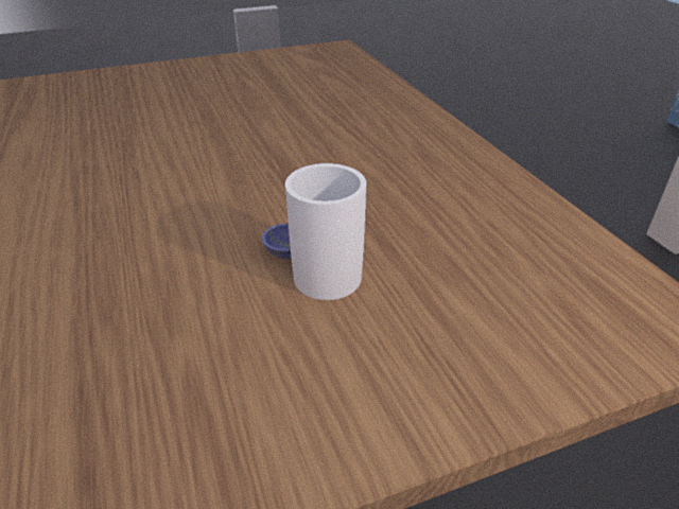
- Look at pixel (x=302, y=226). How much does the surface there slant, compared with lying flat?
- 90°
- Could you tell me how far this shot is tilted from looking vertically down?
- 53°
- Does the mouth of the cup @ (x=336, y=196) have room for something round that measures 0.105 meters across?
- No
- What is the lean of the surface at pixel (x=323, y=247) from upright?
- 1°
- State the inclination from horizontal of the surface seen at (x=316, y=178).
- 90°
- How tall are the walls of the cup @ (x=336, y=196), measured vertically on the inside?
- 0.106 meters
